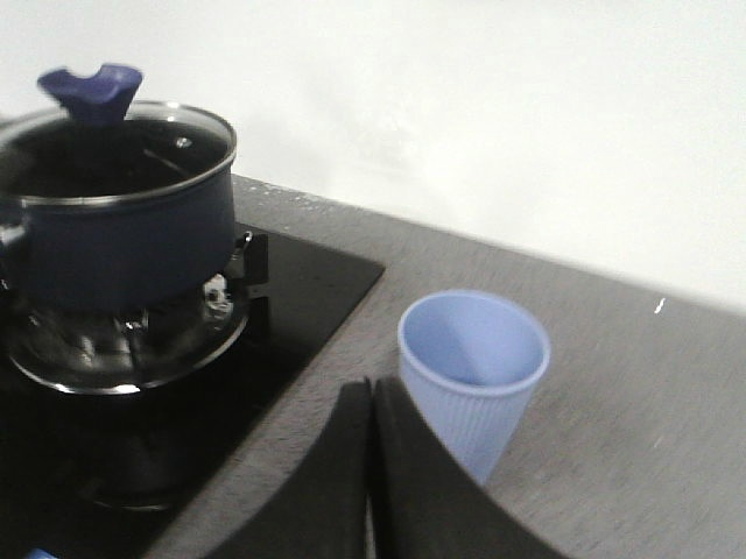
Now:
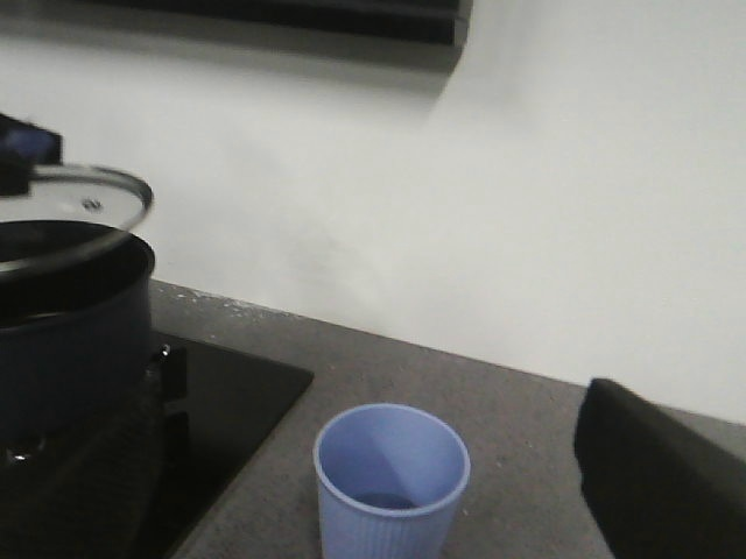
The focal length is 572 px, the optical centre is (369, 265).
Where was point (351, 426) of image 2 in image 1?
[431, 313]
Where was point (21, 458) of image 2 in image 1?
[130, 327]
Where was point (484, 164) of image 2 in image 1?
[575, 50]
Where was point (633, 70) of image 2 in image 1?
out of view
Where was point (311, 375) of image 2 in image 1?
[383, 267]
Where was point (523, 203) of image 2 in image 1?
[615, 94]
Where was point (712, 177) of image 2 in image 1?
out of view
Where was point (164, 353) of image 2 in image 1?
[247, 239]
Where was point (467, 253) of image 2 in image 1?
[548, 149]
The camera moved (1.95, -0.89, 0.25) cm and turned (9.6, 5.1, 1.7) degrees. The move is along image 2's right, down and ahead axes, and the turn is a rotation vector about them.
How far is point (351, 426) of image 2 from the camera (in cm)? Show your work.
In image 1: (431, 313)
Lens distortion: small
Corrected for the turn = (431, 313) rotated by (-9.6, -5.1, -1.7) degrees = (384, 410)
Disparity in x = 384 - 351 = 33 px
Pixels from centre = 384 - 369 = 15 px
Depth = (focal length × move right - pixels from centre × move ahead) / disparity = (572 × 1.95 - 15 × 0.25) / 33 = (1115.4 - 3.75) / 33 = 1111.65 / 33 = 33.7 cm
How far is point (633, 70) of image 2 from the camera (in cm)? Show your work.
In image 1: out of view, so can't triangulate
Estimated depth ≈ 45.3 cm
